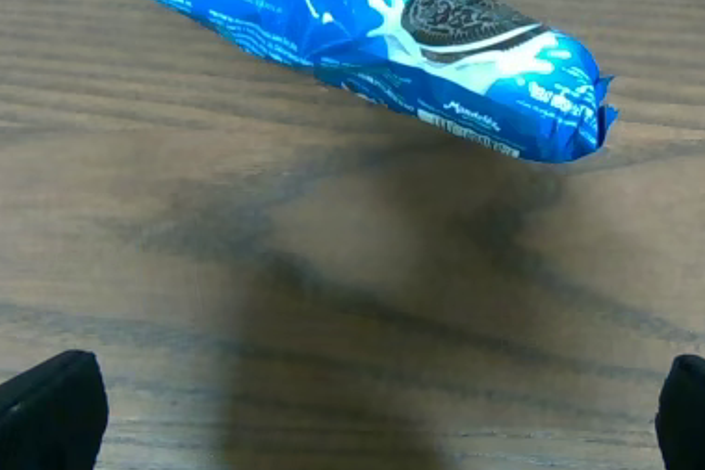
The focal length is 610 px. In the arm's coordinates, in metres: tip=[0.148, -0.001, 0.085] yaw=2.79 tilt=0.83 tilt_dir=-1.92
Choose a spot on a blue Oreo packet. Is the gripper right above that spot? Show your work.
Blue Oreo packet: pixel (355, 13)
Where the gripper would land: (375, 397)
Gap right in the picture: about -0.007 m
Gap up in the picture: about 0.115 m
Picture right, in the arm's axes = (cos(yaw), sin(yaw)) = (cos(2.79), sin(2.79)) = (-0.939, 0.344)
Picture up, in the arm's axes = (-sin(yaw), cos(yaw)) = (-0.344, -0.939)
Move = gap right * picture right + gap up * picture up = -0.007 * (-0.939, 0.344) + 0.115 * (-0.344, -0.939) = (-0.033, -0.110) m
New position = tip + move = (0.148, -0.001) + (-0.033, -0.110) = (0.115, -0.111) m
Distance to move = sqrt((-0.033)^2 + (-0.110)^2) = 0.115 m
Lined up (within 0.02 m)? 0.115 >= 0.02, so no
